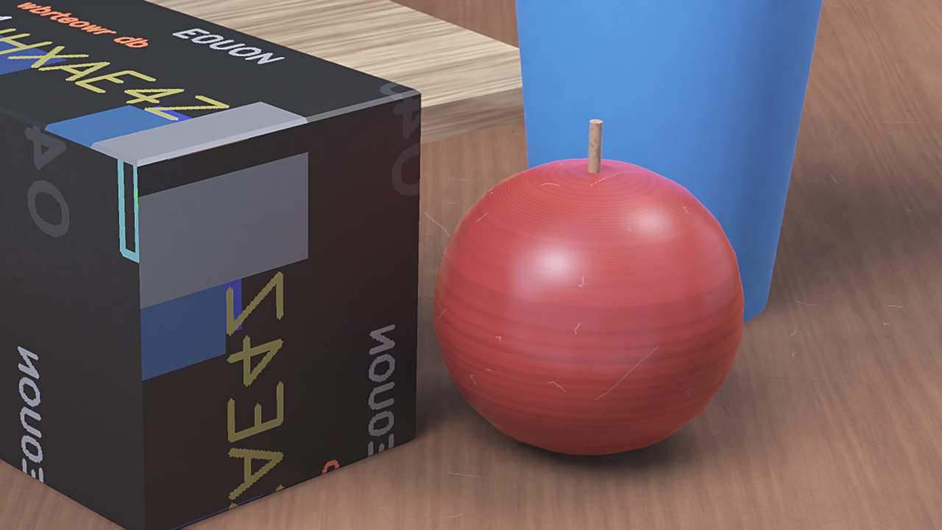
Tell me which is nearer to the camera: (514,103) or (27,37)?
(27,37)

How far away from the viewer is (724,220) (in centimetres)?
55.6

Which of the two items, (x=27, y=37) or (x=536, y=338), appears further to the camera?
(x=27, y=37)

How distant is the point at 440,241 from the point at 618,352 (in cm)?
15.0

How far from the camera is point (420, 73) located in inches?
28.19

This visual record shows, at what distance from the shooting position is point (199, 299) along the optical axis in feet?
1.50

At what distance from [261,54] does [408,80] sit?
0.681 feet

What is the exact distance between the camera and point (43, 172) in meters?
0.46

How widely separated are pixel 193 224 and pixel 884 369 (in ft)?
0.57

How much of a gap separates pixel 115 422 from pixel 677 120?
14.7cm

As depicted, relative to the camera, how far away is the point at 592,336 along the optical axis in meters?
0.47

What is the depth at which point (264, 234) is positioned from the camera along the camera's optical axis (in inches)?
18.30

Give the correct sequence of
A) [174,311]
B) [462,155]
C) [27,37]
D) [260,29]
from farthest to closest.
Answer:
[260,29]
[462,155]
[27,37]
[174,311]

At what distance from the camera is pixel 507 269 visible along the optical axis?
0.48 metres

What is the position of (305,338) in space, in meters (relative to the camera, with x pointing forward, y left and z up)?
(0.479, 0.031, -0.014)

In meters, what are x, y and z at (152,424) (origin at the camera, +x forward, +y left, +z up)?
(0.458, 0.058, -0.029)

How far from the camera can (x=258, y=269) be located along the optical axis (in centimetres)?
46.6

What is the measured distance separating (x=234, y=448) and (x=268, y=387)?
0.043 feet

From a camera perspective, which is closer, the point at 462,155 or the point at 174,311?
the point at 174,311

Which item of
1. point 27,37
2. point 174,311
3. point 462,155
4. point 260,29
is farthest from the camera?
point 260,29

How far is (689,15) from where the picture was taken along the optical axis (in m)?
0.53

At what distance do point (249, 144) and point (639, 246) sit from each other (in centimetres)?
7.7

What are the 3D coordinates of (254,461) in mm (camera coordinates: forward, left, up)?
(479, 41, -37)
